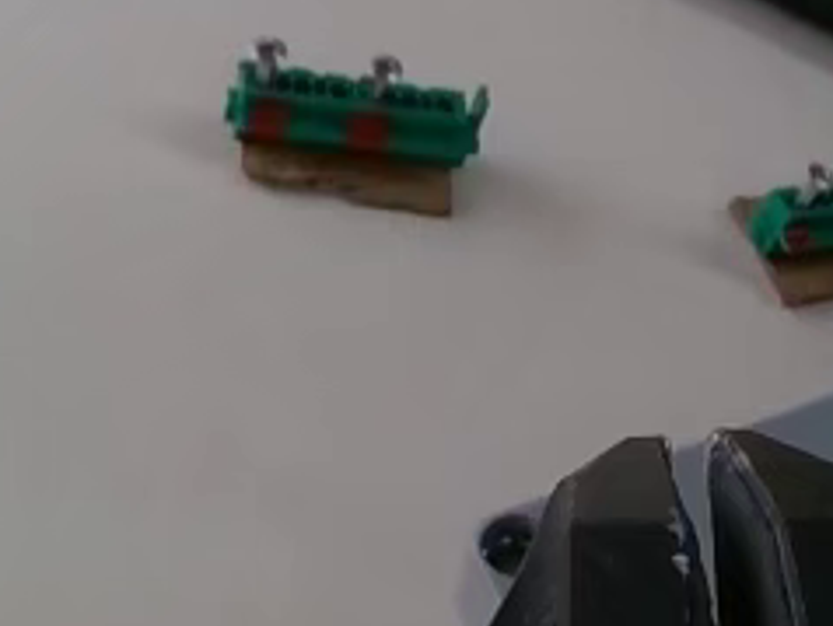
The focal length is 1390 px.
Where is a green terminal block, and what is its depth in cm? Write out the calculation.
Pixel: (372, 113)
Edge pixels: (232, 86), (481, 123)
Size in the image = √((481 - 232)² + (123 - 86)²) = 252 px
Physical size ≈ 4.8 cm
Distance from the camera = focal length · physical size / size in the image = 1390 · 4.8 / 252 = 26.5 cm
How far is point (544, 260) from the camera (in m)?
0.28
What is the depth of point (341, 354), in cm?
24.6
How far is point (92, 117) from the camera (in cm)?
26.1
